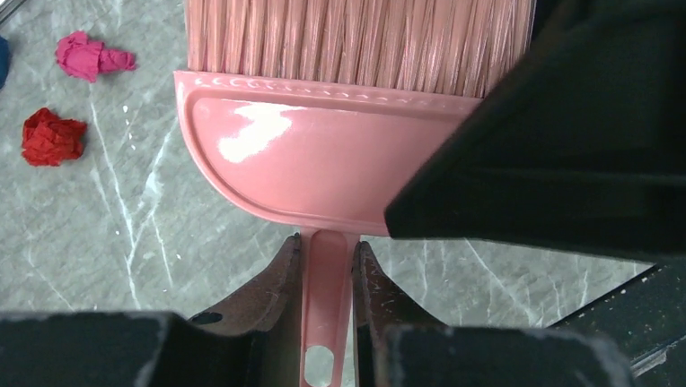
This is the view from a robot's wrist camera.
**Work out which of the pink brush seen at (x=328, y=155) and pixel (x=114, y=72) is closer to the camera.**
the pink brush seen at (x=328, y=155)

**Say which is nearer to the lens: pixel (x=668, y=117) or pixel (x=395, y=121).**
pixel (x=668, y=117)

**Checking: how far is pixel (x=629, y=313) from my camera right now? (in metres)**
about 0.321 m

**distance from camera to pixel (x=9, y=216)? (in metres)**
about 0.296 m

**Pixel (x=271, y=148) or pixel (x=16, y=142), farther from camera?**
pixel (x=16, y=142)

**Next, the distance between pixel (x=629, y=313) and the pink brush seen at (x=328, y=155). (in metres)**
about 0.330 m

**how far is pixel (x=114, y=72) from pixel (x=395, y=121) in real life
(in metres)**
about 0.257 m

